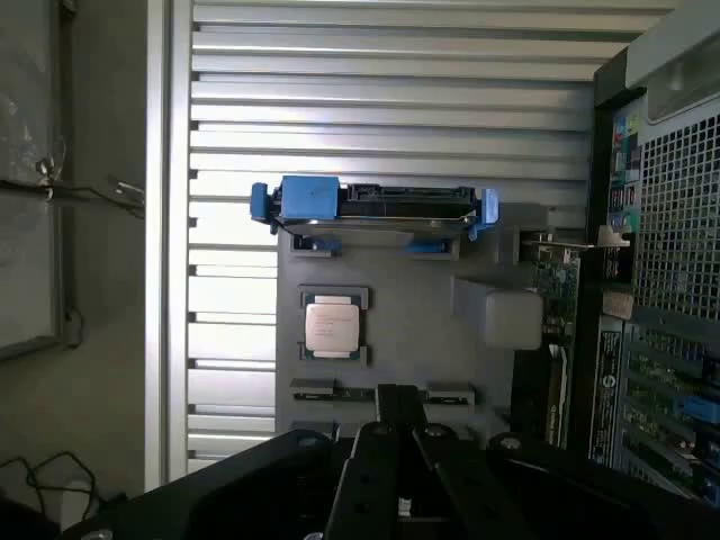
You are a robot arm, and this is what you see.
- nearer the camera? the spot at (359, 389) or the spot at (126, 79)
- The spot at (359, 389).
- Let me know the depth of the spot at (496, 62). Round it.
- 35 cm.
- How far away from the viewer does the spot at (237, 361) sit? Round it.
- 37 cm.
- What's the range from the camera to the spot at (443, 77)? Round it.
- 36 cm.
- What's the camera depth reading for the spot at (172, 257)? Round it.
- 37 cm.
